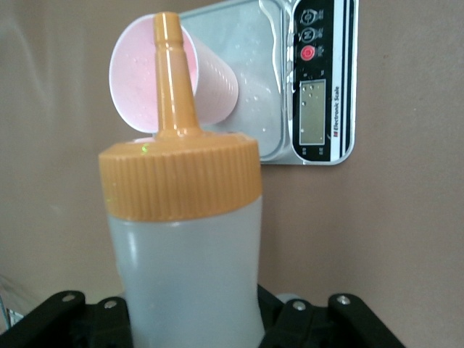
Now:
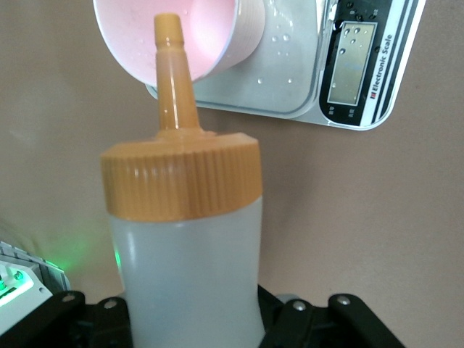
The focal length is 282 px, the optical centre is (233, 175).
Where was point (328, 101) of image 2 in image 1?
[300, 143]
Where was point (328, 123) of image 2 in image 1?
[304, 162]
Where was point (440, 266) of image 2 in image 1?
[451, 300]
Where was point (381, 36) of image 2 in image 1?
[331, 88]
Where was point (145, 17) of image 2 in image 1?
[147, 92]
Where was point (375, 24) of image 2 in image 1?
[324, 80]
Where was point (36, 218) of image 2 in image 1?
[62, 287]
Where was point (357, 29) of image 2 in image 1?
[311, 86]
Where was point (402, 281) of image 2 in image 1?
[416, 323]
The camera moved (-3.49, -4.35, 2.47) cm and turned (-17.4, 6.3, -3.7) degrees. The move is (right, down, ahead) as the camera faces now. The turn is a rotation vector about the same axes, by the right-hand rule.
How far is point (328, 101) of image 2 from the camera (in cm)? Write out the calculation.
In image 1: (300, 143)
Lens distortion: small
With the camera's turn undone = (300, 143) rotated by (17.4, -6.3, 3.7) degrees = (277, 56)
Disparity in x = 277 - 328 = -51 px
Pixels from centre = 277 - 233 = 44 px
Depth = (focal length · move right - pixels from centre · move ahead) / disparity = (282 · (-3.49) - 44 · 2.47) / (-51) = (-984.18 - 108.68) / (-51) = -1092.86 / (-51) = 21.4 cm
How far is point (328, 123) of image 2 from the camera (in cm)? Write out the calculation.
In image 1: (304, 162)
Lens distortion: small
With the camera's turn undone = (304, 162) rotated by (17.4, -6.3, 3.7) degrees = (278, 77)
Disparity in x = 278 - 328 = -50 px
Pixels from centre = 278 - 233 = 45 px
Depth = (focal length · move right - pixels from centre · move ahead) / disparity = (282 · (-3.49) - 45 · 2.47) / (-50) = (-984.18 - 111.15) / (-50) = -1095.33 / (-50) = 21.9 cm
